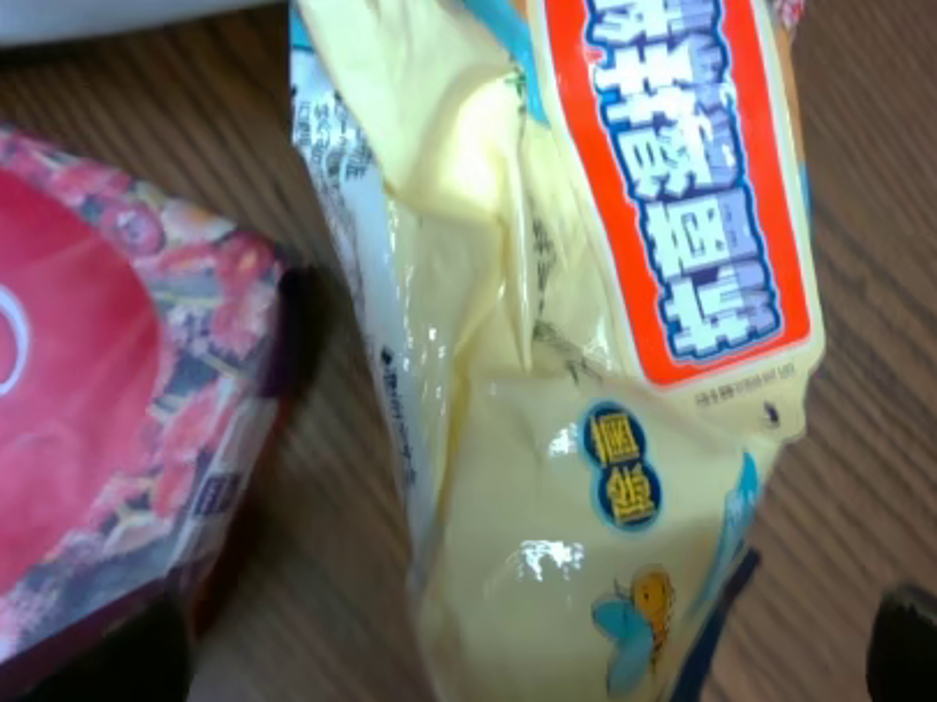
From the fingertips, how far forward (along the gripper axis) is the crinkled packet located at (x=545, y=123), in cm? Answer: 6.7 cm
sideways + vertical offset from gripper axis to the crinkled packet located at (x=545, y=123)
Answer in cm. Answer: right: 0.3 cm / up: 5.2 cm
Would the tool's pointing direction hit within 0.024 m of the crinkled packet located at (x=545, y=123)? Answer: no
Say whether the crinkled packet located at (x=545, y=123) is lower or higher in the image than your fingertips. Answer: higher
